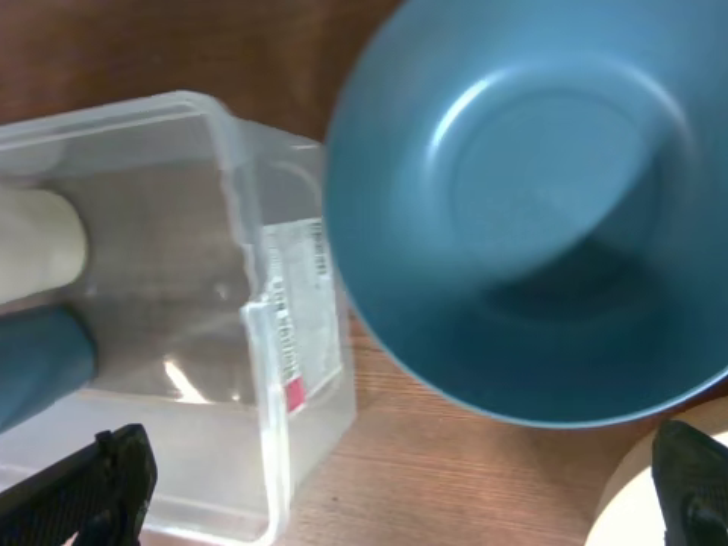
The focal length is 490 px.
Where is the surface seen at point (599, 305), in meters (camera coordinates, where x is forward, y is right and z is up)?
(0.219, 0.108, -0.015)

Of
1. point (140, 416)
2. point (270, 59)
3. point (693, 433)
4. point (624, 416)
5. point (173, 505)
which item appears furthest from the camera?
point (140, 416)

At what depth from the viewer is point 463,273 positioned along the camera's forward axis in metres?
0.25

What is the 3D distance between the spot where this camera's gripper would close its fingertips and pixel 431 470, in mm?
201

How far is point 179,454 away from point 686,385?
247 mm

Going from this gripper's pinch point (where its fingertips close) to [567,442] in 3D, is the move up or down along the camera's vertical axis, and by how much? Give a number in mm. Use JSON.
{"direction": "down", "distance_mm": 51}

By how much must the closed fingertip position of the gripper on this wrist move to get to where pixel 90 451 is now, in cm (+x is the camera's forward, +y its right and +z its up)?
(-1.3, -4.9, 0.5)

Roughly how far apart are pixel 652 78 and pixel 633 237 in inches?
2.64

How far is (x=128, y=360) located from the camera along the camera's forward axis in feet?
1.19

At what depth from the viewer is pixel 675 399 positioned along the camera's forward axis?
6.28 inches

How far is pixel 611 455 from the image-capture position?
235 mm

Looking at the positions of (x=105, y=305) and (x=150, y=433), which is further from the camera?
(x=105, y=305)

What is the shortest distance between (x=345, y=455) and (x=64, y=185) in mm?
271

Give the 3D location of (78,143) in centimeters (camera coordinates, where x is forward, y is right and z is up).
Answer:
(24.0, -13.5, 6.2)

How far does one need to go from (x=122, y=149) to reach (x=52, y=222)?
0.09m

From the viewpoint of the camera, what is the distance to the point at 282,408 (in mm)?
193

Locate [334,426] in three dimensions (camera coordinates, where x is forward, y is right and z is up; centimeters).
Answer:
(24.8, -1.4, -7.7)

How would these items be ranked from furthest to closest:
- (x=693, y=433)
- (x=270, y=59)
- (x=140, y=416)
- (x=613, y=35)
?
1. (x=140, y=416)
2. (x=270, y=59)
3. (x=613, y=35)
4. (x=693, y=433)

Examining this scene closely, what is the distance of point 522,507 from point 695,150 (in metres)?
0.19

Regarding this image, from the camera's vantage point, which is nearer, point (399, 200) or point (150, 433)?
point (399, 200)

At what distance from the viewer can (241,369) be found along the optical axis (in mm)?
321

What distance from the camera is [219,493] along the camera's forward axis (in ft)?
0.75

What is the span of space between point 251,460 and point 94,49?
0.28 m

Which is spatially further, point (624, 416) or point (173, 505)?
point (173, 505)

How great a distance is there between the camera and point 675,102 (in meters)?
0.19

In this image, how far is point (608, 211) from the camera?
21.7cm

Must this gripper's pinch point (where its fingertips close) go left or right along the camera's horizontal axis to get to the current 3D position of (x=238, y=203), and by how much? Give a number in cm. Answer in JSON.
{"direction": "left", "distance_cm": 5.1}
